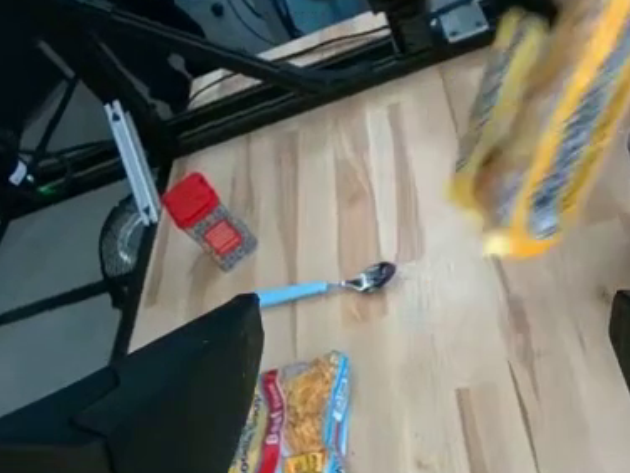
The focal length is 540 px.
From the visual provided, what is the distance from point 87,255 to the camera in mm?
2246

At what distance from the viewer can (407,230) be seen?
51.1 centimetres

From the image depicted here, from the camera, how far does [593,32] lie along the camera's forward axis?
0.199m

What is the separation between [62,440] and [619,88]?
22.2 centimetres

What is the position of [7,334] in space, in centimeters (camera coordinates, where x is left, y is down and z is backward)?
(109.6, 35.4, -215.7)

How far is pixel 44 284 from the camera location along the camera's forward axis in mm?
2252

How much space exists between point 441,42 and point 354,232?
27.0cm

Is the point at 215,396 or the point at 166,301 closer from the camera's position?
the point at 215,396

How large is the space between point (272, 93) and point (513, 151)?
1.795 ft

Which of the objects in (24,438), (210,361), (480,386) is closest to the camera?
(24,438)

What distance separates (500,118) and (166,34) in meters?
0.491

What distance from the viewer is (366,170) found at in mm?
588

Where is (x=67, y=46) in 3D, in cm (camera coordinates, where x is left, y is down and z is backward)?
(26.7, -20.9, -64.0)

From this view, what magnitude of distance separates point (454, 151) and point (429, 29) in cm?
18.3

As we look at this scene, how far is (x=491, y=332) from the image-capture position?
0.411m

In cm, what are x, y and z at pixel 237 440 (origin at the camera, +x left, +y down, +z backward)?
(1.3, 3.5, -9.8)

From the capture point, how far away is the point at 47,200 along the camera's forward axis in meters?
0.837

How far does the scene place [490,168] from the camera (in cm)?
23.8

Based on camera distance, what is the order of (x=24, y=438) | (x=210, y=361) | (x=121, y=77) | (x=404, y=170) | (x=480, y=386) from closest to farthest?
(x=24, y=438)
(x=210, y=361)
(x=480, y=386)
(x=404, y=170)
(x=121, y=77)

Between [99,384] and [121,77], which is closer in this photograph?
[99,384]

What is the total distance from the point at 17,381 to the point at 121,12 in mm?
1708

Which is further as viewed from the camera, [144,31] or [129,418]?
[144,31]

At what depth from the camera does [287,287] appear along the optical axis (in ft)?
1.731
